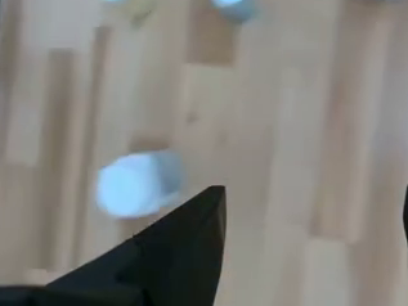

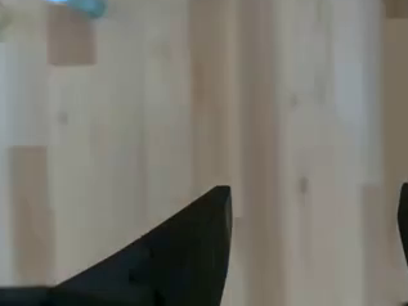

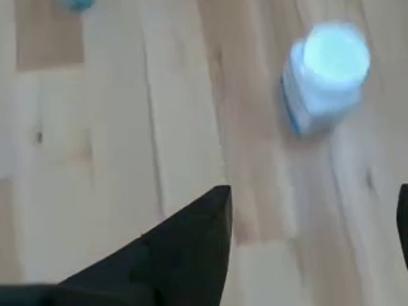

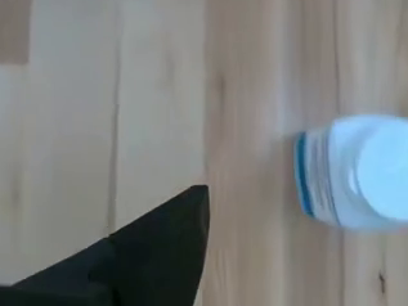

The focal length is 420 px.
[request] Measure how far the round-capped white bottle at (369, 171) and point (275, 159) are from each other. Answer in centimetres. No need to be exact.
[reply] That's roughly 9 centimetres.
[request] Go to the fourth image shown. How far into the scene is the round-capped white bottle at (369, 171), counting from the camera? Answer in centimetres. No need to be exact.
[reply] I'd say 14 centimetres.
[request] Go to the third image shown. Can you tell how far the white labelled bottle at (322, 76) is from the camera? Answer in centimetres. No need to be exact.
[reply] About 22 centimetres from the camera.
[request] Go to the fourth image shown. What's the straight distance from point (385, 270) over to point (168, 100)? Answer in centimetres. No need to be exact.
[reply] Just about 16 centimetres.
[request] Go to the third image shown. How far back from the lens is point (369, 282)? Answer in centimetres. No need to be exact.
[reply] Estimated at 28 centimetres.
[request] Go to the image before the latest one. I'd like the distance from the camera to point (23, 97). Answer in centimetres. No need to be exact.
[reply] It's about 32 centimetres away.
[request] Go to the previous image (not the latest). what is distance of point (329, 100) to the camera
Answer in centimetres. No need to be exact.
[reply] Around 23 centimetres.
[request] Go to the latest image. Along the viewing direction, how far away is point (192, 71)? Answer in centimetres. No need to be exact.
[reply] Looks like 23 centimetres.
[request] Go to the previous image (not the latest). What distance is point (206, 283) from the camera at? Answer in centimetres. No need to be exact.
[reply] 8 centimetres or so.
